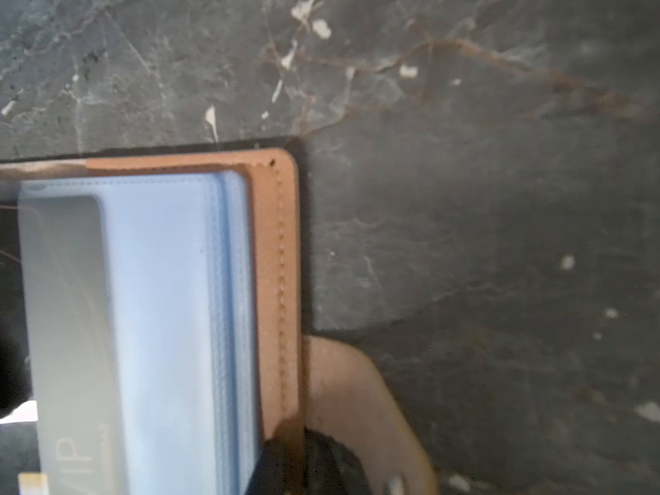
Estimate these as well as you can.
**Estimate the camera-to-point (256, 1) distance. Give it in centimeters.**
8.7 cm

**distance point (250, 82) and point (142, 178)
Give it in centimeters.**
3.3 cm

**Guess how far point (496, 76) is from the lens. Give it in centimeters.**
7.9 cm

